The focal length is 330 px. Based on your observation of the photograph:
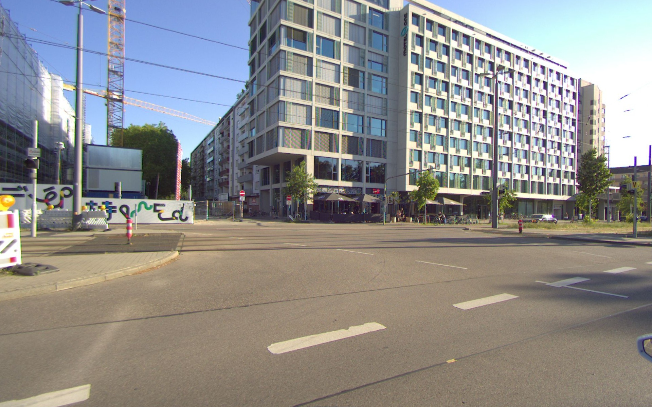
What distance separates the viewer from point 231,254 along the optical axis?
9103 millimetres

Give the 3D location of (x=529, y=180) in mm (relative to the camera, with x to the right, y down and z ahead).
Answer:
(40297, -4965, 66850)

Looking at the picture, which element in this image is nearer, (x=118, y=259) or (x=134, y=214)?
(x=118, y=259)

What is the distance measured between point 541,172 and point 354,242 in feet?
233

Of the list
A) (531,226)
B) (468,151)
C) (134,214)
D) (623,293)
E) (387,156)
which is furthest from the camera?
(468,151)

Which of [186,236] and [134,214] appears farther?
[134,214]

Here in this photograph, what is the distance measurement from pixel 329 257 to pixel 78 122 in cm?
1773

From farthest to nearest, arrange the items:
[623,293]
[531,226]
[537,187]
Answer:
1. [537,187]
2. [531,226]
3. [623,293]

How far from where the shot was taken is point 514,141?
209ft

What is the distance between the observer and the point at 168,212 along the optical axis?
1176 inches

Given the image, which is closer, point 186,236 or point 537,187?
point 186,236

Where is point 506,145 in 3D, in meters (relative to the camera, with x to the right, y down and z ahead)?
(33.21, -10.88, 62.36)

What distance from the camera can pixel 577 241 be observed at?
1463 cm

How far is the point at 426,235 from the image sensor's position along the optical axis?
15998 mm

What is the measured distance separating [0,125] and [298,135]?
36.2 meters

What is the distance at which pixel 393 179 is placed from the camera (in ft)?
168

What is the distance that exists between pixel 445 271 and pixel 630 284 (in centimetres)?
349

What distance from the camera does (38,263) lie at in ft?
19.7

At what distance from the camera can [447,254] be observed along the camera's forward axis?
990cm

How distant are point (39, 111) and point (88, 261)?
60.0 metres

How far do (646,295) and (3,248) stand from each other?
49.9 ft

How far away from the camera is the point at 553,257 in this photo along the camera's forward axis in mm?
9780

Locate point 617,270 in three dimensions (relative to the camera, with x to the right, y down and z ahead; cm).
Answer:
(695, 149, 804)
